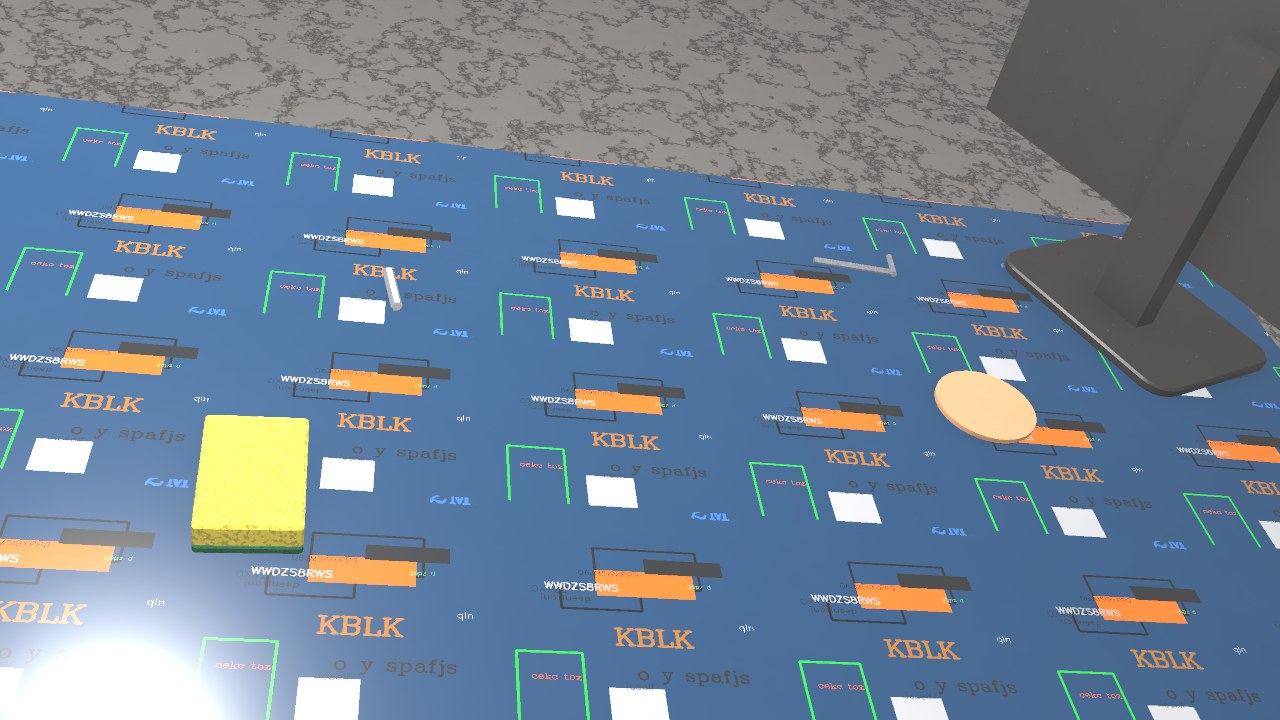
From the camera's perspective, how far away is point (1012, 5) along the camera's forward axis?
4350 millimetres

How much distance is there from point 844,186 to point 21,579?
2.592 meters

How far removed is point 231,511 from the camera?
0.813 meters

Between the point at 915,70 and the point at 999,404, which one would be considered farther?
the point at 915,70

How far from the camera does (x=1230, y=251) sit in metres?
1.156

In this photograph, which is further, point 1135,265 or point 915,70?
point 915,70

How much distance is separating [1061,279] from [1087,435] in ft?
0.737

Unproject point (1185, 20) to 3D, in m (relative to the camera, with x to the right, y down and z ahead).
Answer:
(0.480, -0.299, 1.152)

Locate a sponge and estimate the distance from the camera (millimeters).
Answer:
(251,485), 833 millimeters

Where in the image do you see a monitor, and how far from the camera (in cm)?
[1165,161], 116.5 cm

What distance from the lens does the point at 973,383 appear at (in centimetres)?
111.4

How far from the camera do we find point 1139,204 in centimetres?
119.6

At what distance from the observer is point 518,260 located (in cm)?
112.7

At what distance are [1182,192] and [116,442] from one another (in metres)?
0.899

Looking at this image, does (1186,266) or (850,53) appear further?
(850,53)

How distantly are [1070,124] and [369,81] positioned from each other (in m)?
2.140

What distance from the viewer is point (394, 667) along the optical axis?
77.7 centimetres

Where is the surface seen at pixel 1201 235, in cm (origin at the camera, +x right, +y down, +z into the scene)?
(50.6, -11.2, 117.8)

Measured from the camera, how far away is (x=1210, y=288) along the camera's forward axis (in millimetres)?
1333
